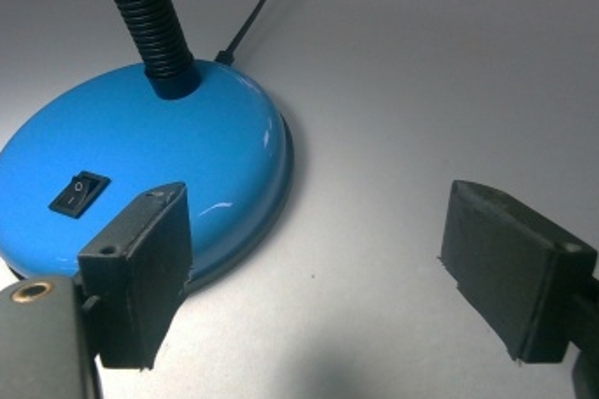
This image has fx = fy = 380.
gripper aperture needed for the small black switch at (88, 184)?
Roughly 19 millimeters.
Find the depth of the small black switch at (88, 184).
Somewhere near 155 millimeters.
